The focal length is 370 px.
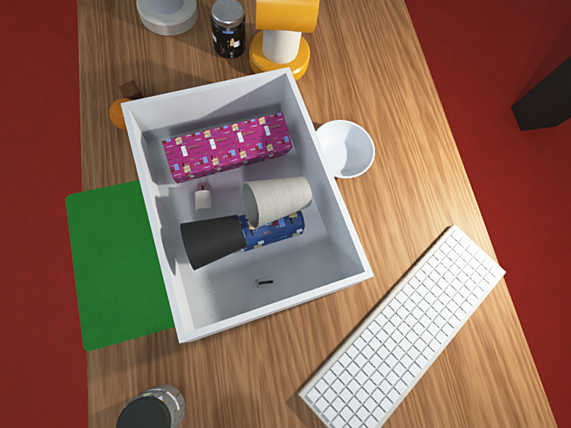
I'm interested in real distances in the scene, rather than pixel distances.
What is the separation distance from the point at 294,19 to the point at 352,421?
27.11 inches

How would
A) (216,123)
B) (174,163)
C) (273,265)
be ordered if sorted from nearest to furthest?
(174,163)
(273,265)
(216,123)

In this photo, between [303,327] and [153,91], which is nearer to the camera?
[303,327]

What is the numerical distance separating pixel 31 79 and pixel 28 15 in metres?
0.382

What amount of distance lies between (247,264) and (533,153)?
181.3 centimetres

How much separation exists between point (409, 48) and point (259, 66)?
14.60 inches

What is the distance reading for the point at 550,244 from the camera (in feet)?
5.600

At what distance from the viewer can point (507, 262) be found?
65.29 inches

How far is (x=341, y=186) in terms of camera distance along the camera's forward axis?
74.0 cm

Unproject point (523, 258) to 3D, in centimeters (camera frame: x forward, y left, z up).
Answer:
(167.2, -107.9, -20.2)

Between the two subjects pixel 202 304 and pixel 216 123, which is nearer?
pixel 202 304

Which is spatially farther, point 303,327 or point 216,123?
point 216,123

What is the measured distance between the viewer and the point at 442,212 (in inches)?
29.29

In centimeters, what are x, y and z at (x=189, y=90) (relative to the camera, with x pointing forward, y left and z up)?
(63.4, 16.5, 21.3)

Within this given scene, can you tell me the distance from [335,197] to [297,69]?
333mm

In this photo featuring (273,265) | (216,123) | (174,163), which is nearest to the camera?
(174,163)

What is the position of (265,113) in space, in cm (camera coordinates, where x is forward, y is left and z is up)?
(77.0, 4.1, 21.1)

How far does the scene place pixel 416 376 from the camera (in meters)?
0.628

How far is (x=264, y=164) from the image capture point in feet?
2.408

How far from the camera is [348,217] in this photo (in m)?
0.591

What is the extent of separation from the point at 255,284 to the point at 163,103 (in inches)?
13.97

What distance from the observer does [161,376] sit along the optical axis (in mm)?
600

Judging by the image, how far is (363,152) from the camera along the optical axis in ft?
2.464
